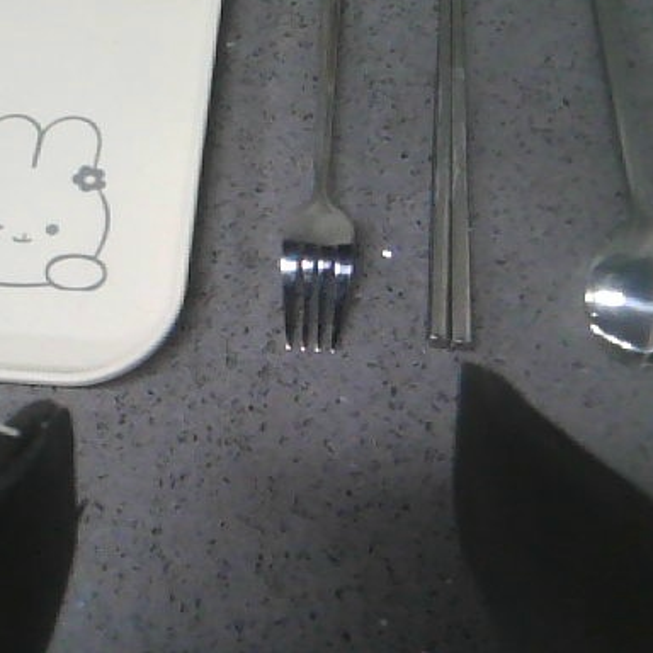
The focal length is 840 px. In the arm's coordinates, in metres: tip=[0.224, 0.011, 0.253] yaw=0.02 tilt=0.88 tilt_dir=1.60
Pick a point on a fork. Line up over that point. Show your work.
Fork: pixel (325, 203)
Going straight down, the gripper lands at: (282, 585)
Error right in the picture ≈ 0.018 m
Error up in the picture ≈ 0.123 m
Picture right, in the arm's axes = (cos(yaw), sin(yaw)) = (cos(0.02), sin(0.02)) = (1.000, 0.020)
Picture up, in the arm's axes = (-sin(yaw), cos(yaw)) = (-0.020, 1.000)
Move = error right × picture right + error up × picture up = 0.018 × (1.000, 0.020) + 0.123 × (-0.020, 1.000) = (0.016, 0.123) m
New position = tip + move = (0.224, 0.011) + (0.016, 0.123) = (0.240, 0.134) m
Distance to move = √(0.016² + 0.123²) = 0.124 m
Lined up to begin with (within 0.02 m)? 0.124 ≥ 0.02, so no
